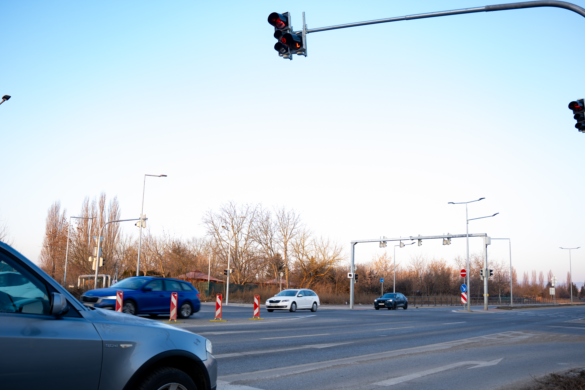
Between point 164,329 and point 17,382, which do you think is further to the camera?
point 164,329

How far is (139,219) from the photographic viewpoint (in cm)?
4288

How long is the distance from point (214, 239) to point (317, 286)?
13356 millimetres

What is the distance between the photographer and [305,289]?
117 ft

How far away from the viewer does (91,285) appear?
58447 mm

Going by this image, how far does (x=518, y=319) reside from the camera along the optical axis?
29005 millimetres

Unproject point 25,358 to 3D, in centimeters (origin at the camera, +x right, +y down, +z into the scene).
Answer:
(-174, 107, 329)

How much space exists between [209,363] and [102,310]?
1043mm

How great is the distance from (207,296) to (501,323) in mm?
34085

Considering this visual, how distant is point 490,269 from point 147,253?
137ft

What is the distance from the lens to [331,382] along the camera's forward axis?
7.68m

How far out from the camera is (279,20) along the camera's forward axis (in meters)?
9.65

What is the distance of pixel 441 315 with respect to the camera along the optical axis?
109ft

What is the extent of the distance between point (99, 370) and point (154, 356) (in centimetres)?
43

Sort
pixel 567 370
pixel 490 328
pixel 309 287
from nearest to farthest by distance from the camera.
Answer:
pixel 567 370 → pixel 490 328 → pixel 309 287

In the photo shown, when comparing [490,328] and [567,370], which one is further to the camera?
[490,328]

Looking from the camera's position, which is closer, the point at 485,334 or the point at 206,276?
the point at 485,334

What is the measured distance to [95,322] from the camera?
3.81 metres

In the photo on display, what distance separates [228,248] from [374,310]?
76.7 ft

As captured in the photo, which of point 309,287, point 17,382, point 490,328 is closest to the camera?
point 17,382

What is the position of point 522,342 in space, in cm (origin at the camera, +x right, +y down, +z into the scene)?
(689, 442, 1522)

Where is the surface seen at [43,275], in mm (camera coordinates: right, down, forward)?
(-1841, 599, 3743)

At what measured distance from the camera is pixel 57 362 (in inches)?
136
